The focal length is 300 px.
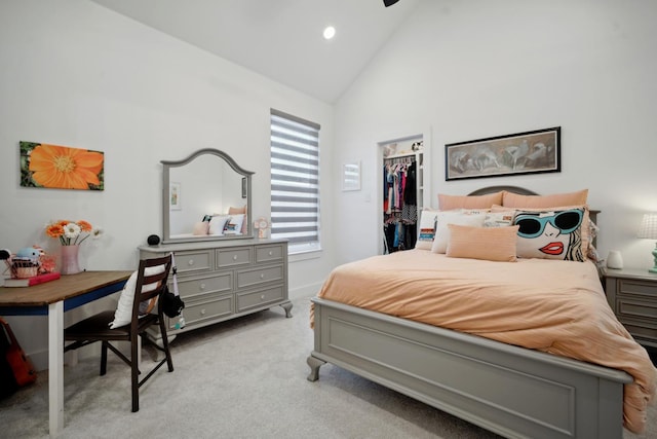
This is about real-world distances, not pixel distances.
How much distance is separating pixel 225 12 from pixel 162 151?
143cm

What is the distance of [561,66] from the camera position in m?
2.80

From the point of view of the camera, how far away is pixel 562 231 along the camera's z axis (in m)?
2.27

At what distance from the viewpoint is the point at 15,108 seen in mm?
2064

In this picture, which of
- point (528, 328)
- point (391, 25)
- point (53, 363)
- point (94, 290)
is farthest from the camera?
point (391, 25)

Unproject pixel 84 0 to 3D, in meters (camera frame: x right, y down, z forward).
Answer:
(-1.89, -1.69, 2.32)

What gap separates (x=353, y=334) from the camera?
72.9 inches

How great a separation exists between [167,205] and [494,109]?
3414mm

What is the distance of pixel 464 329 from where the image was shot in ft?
4.68

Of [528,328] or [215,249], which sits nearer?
[528,328]

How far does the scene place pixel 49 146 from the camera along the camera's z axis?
217 cm

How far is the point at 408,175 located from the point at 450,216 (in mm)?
1928

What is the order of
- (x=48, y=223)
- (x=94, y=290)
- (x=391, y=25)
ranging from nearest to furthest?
1. (x=94, y=290)
2. (x=48, y=223)
3. (x=391, y=25)

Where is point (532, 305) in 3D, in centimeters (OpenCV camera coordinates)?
(86, 37, 127)

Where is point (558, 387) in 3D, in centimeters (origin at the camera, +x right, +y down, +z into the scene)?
(91, 66, 119)

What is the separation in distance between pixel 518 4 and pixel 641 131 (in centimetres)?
168

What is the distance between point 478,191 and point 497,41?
5.19ft

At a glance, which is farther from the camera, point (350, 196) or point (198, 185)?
point (350, 196)

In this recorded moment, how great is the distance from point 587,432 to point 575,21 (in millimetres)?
3340

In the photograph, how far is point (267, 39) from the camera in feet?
10.6

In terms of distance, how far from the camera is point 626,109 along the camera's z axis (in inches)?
100.0

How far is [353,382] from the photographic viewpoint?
197cm

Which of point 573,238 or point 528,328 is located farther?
point 573,238
